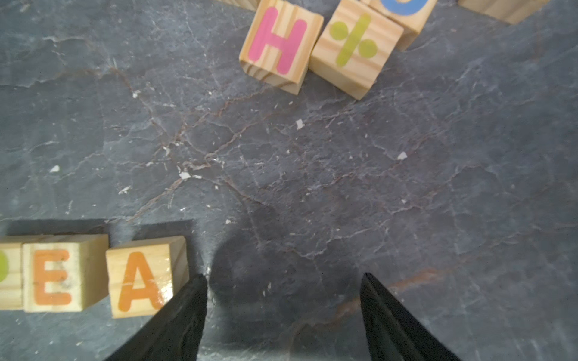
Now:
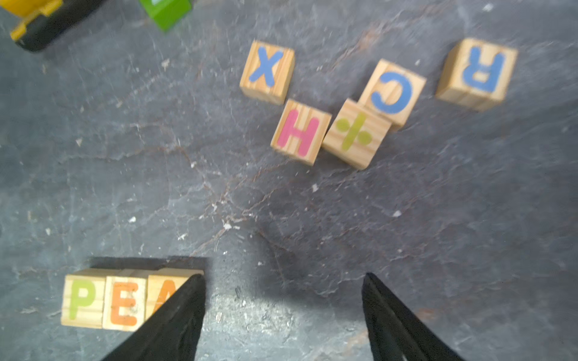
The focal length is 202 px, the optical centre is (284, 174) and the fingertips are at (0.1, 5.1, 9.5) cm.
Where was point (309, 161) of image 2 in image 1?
[292, 81]
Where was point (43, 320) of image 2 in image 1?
out of view
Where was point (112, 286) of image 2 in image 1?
[32, 256]
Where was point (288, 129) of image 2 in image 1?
[263, 35]
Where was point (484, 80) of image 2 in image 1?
out of view
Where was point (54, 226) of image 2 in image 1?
out of view
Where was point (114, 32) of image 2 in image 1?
out of view
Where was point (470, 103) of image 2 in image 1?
[500, 13]
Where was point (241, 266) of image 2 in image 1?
[204, 226]
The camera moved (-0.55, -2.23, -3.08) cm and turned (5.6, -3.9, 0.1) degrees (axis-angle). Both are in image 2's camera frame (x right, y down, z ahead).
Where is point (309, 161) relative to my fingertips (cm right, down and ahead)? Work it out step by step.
Same point in image 1: (292, 81)
Lens distortion: small
Corrected for the turn = (292, 81) rotated by (-5.6, 3.9, -0.1) degrees = (305, 104)
Parallax in y = 104 - 161 = -57 px
Pixels from centre = 104 - 174 = -70 px
Depth = (focal length * move down - pixels from centre * move ahead) / parallax = (202 * (-2.23) - (-70) * (-3.08)) / (-57) = (-450.46 - 215.6) / (-57) = -666.06 / (-57) = 11.7 cm
Right of the camera = (x - centre x) * depth / focal length = (309 - 284) * 11.7 / 202 = 1.4 cm
Down from the camera = (y - centre y) * depth / focal length = (161 - 174) * 11.7 / 202 = -0.8 cm
From the fingertips = (right, down, depth) - fingertips = (1.4, -0.8, 11.7) - (0.1, 5.1, 9.5) = (1.3, -5.9, 2.2) cm
If I closed now, would that point be between the fingertips? no
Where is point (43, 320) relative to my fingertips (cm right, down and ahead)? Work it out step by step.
Same point in image 1: out of view, so can't triangulate
Depth by eye: about 14.8 cm
Right of the camera: about -17.6 cm
Down from the camera: about 10.0 cm
From the fingertips = (right, down, depth) - fingertips = (-17.6, 10.0, 14.8) - (0.1, 5.1, 9.5) = (-17.7, 4.9, 5.3) cm
If I closed now, would that point be between the fingertips? no
